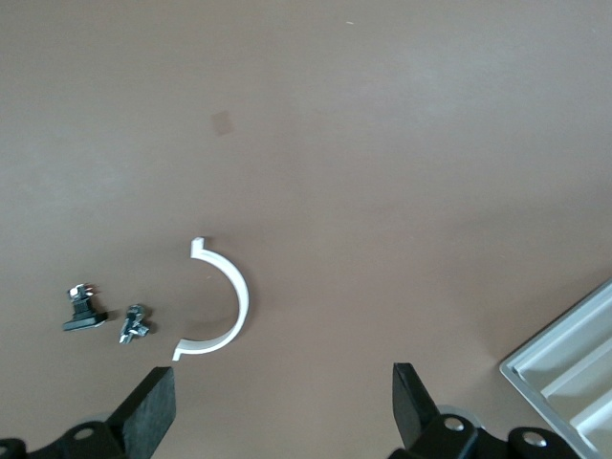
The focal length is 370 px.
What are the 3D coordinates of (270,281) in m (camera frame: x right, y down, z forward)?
(-0.059, 0.072, 0.561)

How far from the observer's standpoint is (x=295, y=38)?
491mm

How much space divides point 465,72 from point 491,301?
33.7 cm

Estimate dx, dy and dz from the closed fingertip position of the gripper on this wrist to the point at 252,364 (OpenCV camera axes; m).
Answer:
(-0.079, 0.147, 0.426)

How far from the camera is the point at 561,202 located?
53.4 cm

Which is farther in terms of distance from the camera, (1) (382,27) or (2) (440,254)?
(2) (440,254)

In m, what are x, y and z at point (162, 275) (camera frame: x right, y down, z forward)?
(-0.222, 0.064, 0.560)

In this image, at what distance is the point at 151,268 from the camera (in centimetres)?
55.7

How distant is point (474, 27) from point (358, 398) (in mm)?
571

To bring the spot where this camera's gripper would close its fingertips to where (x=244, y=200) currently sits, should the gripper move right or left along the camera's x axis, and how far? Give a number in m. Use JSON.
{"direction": "left", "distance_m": 0.083}

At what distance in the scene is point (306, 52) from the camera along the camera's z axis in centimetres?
49.4

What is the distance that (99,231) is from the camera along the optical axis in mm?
546

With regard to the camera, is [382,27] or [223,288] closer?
[382,27]

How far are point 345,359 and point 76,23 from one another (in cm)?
61.0

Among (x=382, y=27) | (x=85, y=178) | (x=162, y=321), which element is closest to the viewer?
(x=382, y=27)

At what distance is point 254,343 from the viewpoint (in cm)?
58.2

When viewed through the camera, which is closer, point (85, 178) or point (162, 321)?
point (85, 178)

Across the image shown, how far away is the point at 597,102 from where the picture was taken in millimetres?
506

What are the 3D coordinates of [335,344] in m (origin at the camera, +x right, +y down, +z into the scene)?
(0.041, 0.175, 0.582)

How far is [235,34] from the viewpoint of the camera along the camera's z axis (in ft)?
1.61

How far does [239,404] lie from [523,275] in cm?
49.2

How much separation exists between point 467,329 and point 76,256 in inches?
23.90

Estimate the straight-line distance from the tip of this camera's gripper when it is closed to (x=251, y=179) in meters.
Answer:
0.40

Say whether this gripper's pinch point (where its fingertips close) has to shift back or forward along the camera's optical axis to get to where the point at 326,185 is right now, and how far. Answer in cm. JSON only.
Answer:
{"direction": "forward", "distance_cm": 36.7}

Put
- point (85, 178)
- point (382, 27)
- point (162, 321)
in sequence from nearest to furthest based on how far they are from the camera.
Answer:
1. point (382, 27)
2. point (85, 178)
3. point (162, 321)

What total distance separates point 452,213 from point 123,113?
0.49m

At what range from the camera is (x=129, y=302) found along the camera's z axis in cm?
56.8
